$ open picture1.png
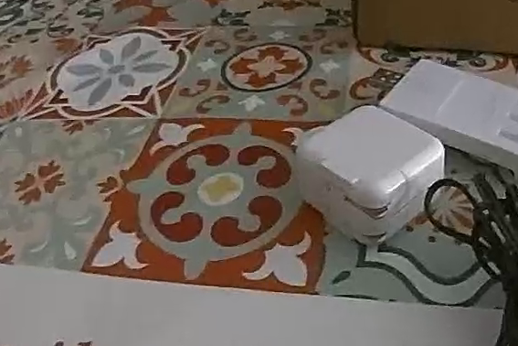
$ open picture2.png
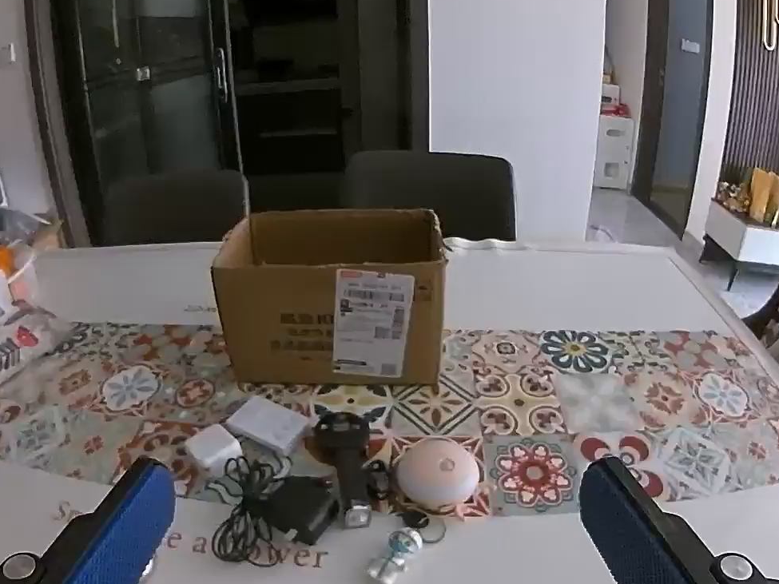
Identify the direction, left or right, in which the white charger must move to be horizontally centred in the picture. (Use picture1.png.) left
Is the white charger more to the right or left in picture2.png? left
